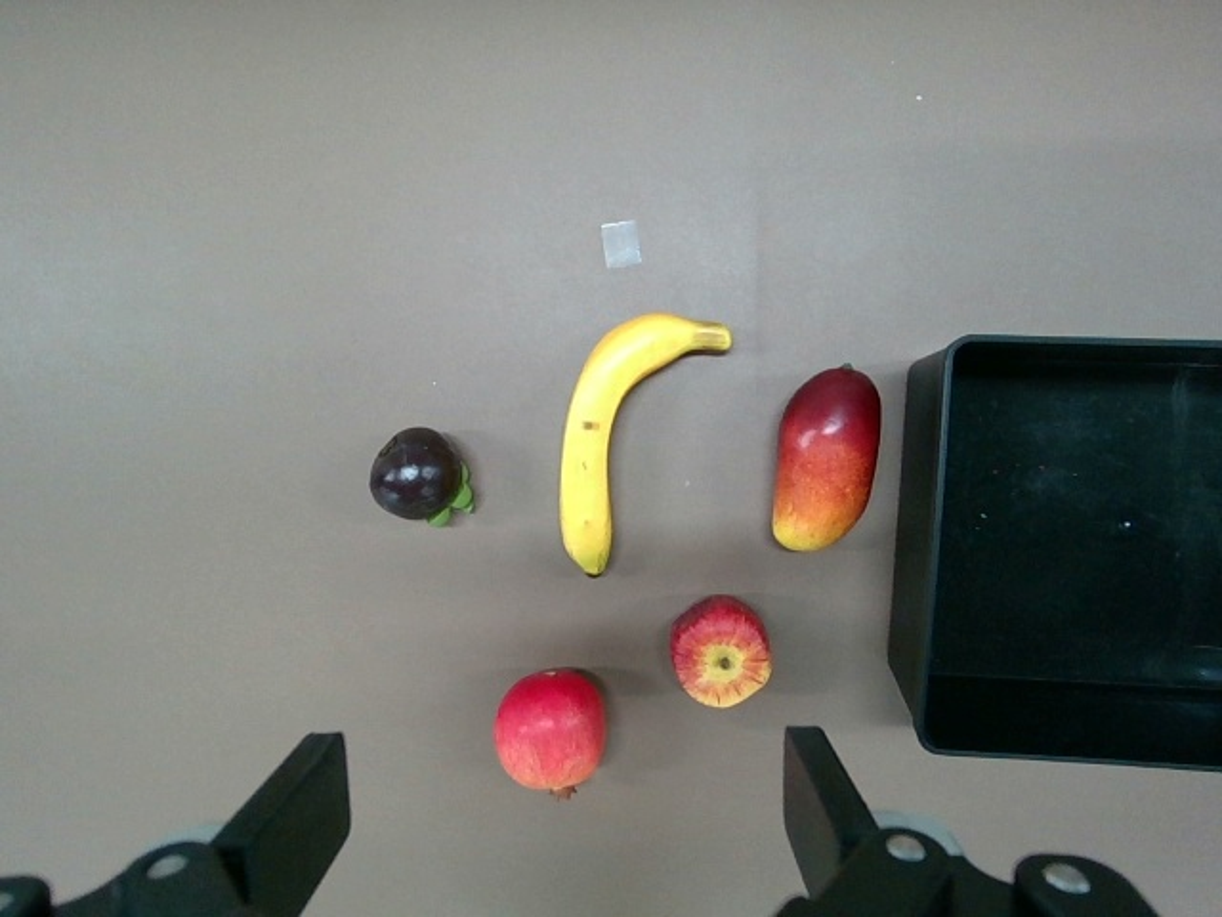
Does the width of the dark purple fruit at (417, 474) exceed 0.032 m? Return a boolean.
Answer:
true
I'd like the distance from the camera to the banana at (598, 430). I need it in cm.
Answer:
roughly 48.2 cm
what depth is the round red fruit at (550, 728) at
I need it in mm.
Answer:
roughly 479 mm
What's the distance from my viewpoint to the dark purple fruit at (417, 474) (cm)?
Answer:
roughly 47.7 cm
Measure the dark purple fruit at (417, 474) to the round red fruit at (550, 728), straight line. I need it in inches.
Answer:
roughly 7.3 in
